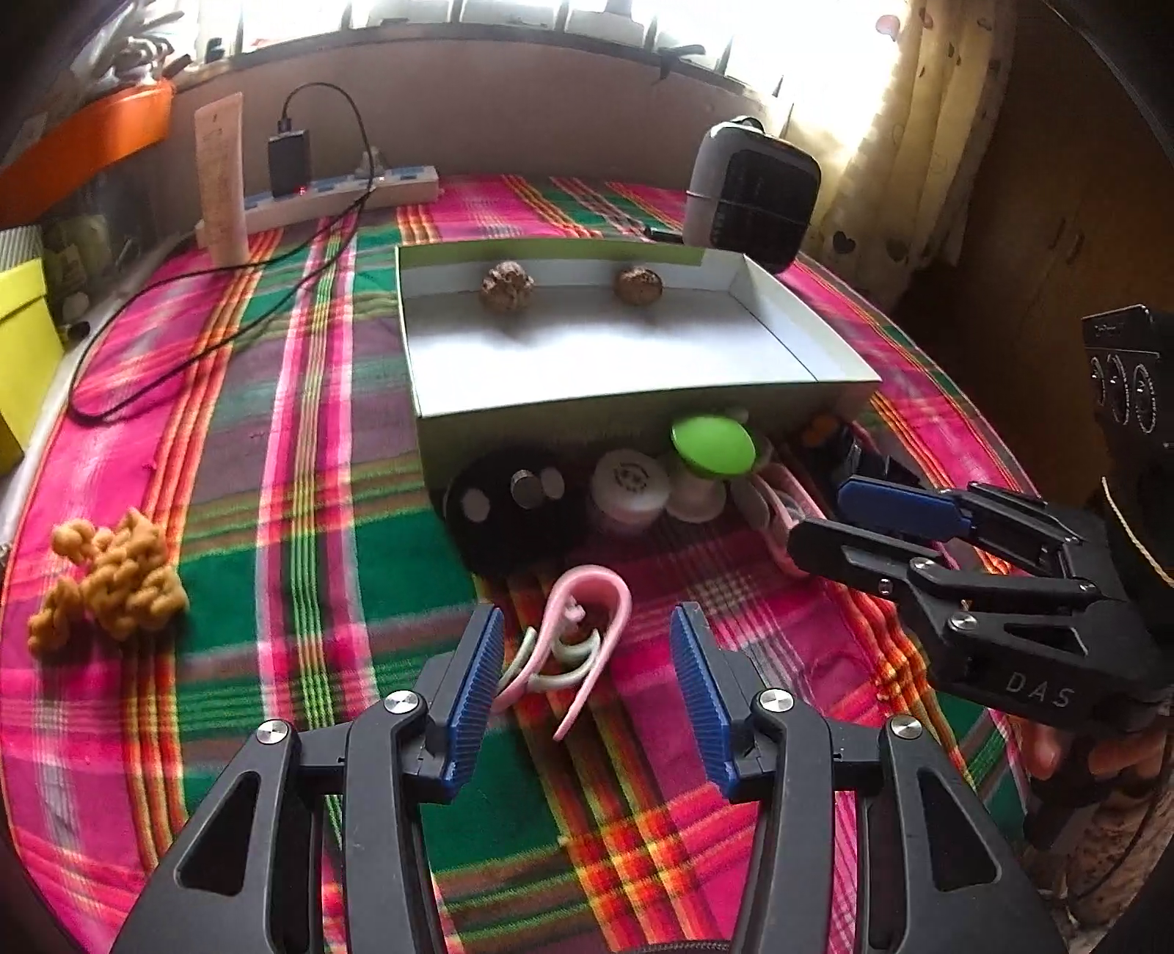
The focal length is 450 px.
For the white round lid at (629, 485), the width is twenty-six millimetres.
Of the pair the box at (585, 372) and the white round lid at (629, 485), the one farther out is the box.
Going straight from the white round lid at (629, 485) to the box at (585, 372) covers eighty-three millimetres.
